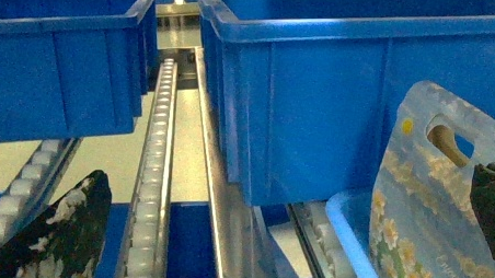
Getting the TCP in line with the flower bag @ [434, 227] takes 0.097 metres to the right and 0.140 metres down.
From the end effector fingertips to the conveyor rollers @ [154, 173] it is 0.450 metres.
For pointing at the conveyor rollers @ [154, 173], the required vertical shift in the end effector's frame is down.
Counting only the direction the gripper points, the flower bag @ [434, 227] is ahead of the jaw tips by 0.107 metres.
